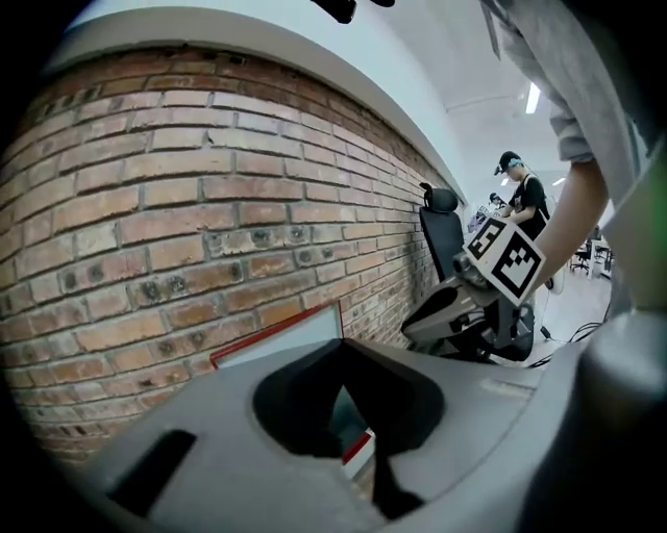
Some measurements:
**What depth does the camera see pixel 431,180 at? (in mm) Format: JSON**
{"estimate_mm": 1111}

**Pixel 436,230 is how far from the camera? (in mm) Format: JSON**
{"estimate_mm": 707}

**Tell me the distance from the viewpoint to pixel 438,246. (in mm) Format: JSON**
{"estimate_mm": 681}

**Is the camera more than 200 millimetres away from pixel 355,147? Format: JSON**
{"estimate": true}

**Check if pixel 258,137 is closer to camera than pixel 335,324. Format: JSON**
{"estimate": true}

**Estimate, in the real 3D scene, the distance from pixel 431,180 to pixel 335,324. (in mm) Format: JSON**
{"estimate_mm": 1366}

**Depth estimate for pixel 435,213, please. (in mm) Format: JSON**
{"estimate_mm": 744}

